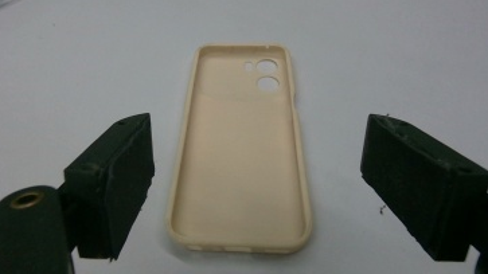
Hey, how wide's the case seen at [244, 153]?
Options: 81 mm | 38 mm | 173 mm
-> 81 mm
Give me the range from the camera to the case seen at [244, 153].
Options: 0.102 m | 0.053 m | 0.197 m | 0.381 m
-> 0.197 m
